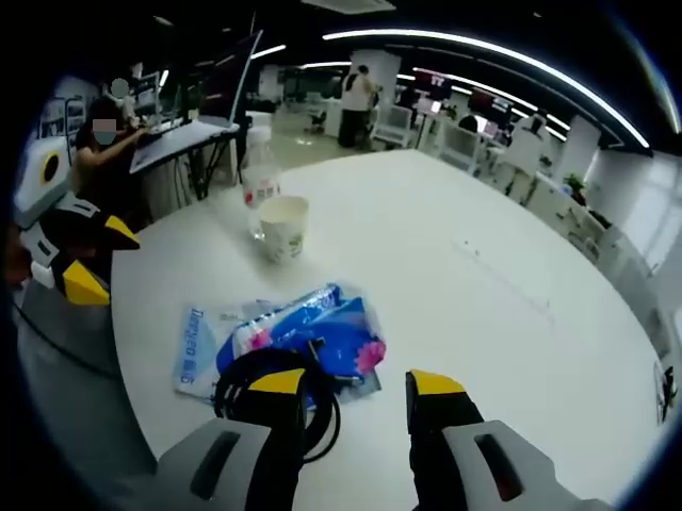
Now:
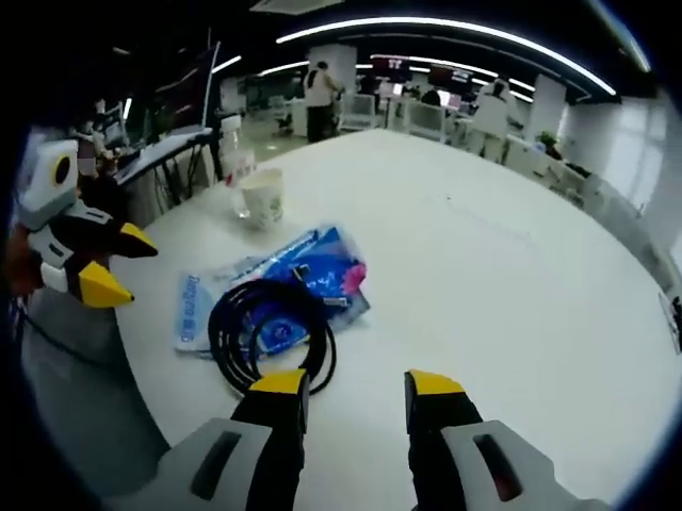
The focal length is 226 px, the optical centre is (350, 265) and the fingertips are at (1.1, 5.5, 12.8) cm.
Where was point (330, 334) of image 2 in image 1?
[336, 406]
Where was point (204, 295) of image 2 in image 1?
[207, 334]
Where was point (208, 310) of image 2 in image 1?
[211, 355]
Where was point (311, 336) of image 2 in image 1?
[317, 407]
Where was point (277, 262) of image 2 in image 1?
[290, 318]
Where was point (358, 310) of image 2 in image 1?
[369, 388]
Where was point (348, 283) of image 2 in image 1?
[364, 360]
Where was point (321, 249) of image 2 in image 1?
[340, 317]
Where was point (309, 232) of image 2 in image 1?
[329, 285]
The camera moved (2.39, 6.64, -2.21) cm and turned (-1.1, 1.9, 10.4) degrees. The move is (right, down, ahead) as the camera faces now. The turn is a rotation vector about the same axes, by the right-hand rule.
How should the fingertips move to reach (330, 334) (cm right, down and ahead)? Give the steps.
In image 1: (336, 406)
Lens distortion: too large to triangulate
Estimated depth ≈ 20.4 cm
Right of the camera ≈ -1.9 cm
Down from the camera ≈ 6.4 cm
From the fingertips = (right, down, depth) − fingertips = (-1.9, 6.4, 20.4) − (1.1, 5.5, 12.8) = (-3.0, 0.9, 7.6) cm
Between the fingers? no
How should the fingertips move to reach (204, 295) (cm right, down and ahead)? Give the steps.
In image 1: (207, 334)
Lens distortion: too large to triangulate
Estimated depth ≈ 22.8 cm
Right of the camera ≈ -17.6 cm
Down from the camera ≈ 3.6 cm
From the fingertips = (right, down, depth) − fingertips = (-17.6, 3.6, 22.8) − (1.1, 5.5, 12.8) = (-18.7, -1.9, 10.0) cm
Between the fingers? no
